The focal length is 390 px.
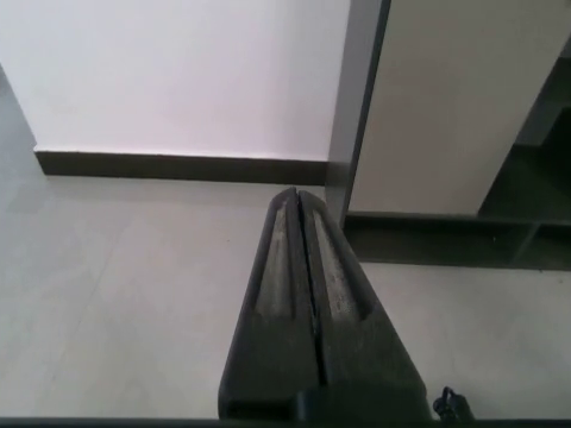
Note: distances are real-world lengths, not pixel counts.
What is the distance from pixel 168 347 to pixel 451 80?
528 mm

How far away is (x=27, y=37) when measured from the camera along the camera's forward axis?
659mm

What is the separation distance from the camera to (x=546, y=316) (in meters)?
0.65

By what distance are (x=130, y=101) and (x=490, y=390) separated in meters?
0.78

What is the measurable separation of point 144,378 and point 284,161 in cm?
50.0

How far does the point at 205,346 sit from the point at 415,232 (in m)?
0.43

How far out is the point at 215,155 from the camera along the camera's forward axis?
2.734ft

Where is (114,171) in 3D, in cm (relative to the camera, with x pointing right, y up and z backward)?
(-38.2, 9.4, -84.8)

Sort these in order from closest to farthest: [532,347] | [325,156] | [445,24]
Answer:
[445,24] < [532,347] < [325,156]

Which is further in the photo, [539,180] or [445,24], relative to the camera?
[539,180]

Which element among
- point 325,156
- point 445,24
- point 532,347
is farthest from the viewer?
point 325,156

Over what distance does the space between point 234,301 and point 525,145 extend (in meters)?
0.65

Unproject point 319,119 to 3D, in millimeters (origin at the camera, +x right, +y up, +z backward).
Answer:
(66, 187, -775)

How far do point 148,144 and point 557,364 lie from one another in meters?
0.82

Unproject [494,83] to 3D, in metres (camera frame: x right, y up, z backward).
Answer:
(0.248, 0.155, -0.472)

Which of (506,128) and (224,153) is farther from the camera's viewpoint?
(224,153)

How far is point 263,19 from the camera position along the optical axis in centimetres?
64.8

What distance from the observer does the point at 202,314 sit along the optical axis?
24.21 inches

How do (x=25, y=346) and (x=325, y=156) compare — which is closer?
(x=25, y=346)

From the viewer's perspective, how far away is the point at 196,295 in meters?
0.64

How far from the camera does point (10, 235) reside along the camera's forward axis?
2.377 ft

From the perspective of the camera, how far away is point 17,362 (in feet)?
1.79

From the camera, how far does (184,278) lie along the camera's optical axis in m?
0.67
